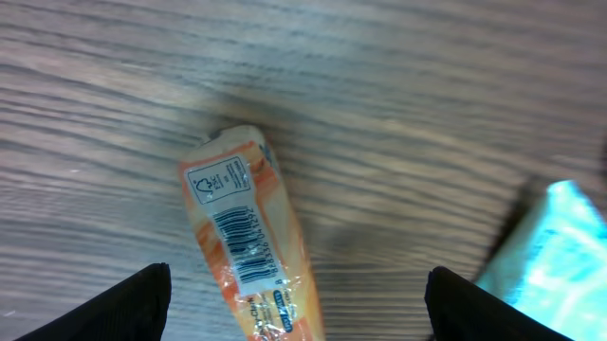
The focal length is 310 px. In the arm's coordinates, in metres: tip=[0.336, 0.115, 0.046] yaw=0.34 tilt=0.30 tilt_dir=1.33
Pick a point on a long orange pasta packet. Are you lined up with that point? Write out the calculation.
Long orange pasta packet: pixel (241, 213)
Going straight down, the gripper lands at: (294, 261)
Offset right in the picture ≈ -0.018 m
Offset up in the picture ≈ 0.018 m
Picture right, in the arm's axes = (cos(yaw), sin(yaw)) = (cos(0.34), sin(0.34)) = (0.943, 0.333)
Picture up, in the arm's axes = (-sin(yaw), cos(yaw)) = (-0.333, 0.943)
Move = offset right * picture right + offset up * picture up = -0.018 * (0.943, 0.333) + 0.018 * (-0.333, 0.943) = (-0.023, 0.011) m
New position = tip + move = (0.336, 0.115) + (-0.023, 0.011) = (0.313, 0.126) m
Length of the move = sqrt((-0.023)^2 + 0.011^2) = 0.025 m
Lined up (within 0.02 m)? 0.025 >= 0.02, so no
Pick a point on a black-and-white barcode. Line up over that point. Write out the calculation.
Black-and-white barcode: pixel (256, 266)
Going straight down, the gripper lands at: (294, 261)
Offset right in the picture ≈ -0.013 m
Offset up in the picture ≈ -0.001 m
Picture right, in the arm's axes = (cos(yaw), sin(yaw)) = (cos(0.34), sin(0.34)) = (0.943, 0.333)
Picture up, in the arm's axes = (-sin(yaw), cos(yaw)) = (-0.333, 0.943)
Move = offset right * picture right + offset up * picture up = -0.013 * (0.943, 0.333) + (-0.001) * (-0.333, 0.943) = (-0.012, -0.005) m
New position = tip + move = (0.336, 0.115) + (-0.012, -0.005) = (0.324, 0.110) m
Length of the move = sqrt((-0.012)^2 + (-0.005)^2) = 0.013 m
Lined up before moving (within 0.02 m)? 0.013 < 0.02, so yes
